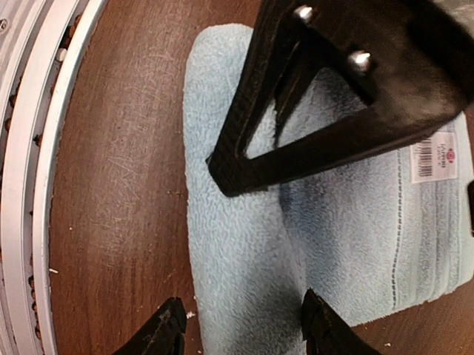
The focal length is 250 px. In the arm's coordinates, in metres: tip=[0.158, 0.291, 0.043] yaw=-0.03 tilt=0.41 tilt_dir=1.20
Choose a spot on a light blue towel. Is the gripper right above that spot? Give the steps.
Light blue towel: pixel (381, 243)
Where the gripper would land: (244, 310)
Offset right in the picture ~ 0.084 m
Offset up in the picture ~ 0.014 m
Picture right, in the arm's axes = (cos(yaw), sin(yaw)) = (cos(-0.03), sin(-0.03)) = (1.000, -0.030)
Picture up, in the arm's axes = (-sin(yaw), cos(yaw)) = (0.030, 1.000)
Move = offset right * picture right + offset up * picture up = 0.084 * (1.000, -0.030) + 0.014 * (0.030, 1.000) = (0.084, 0.011) m
Goal = tip + move = (0.158, 0.291) + (0.084, 0.011) = (0.242, 0.302) m
Length of the move = sqrt(0.084**2 + 0.011**2) = 0.085 m
Lined up (within 0.02 m)? 0.085 >= 0.02, so no
